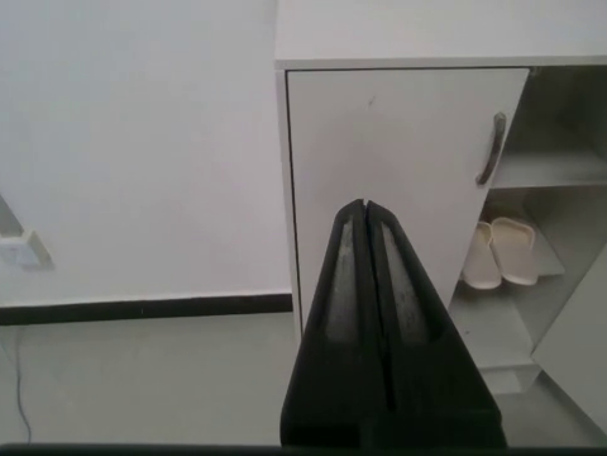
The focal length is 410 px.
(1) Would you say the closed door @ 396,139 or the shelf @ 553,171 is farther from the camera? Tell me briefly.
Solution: The shelf is further.
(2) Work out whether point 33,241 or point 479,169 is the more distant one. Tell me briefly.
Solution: It's point 33,241.
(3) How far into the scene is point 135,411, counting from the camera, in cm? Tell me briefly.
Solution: That's 89.1 cm.
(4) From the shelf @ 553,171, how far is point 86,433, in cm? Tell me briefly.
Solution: roughly 97.0 cm
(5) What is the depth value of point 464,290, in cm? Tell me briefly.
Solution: It's 90.6 cm away.
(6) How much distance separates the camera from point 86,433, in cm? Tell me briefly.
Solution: Roughly 84.7 cm from the viewpoint.
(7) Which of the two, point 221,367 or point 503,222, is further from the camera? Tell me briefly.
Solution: Point 221,367, by depth.
